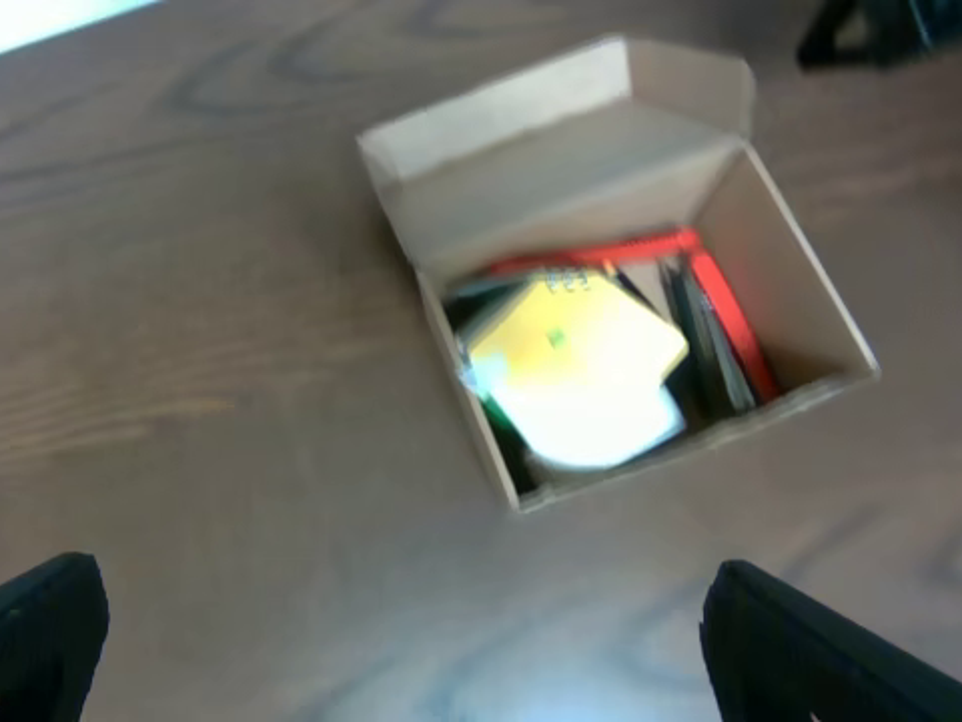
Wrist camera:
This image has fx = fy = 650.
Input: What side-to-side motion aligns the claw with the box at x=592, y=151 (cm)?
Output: 11.7cm to the right
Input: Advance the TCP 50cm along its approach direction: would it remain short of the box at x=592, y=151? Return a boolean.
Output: false
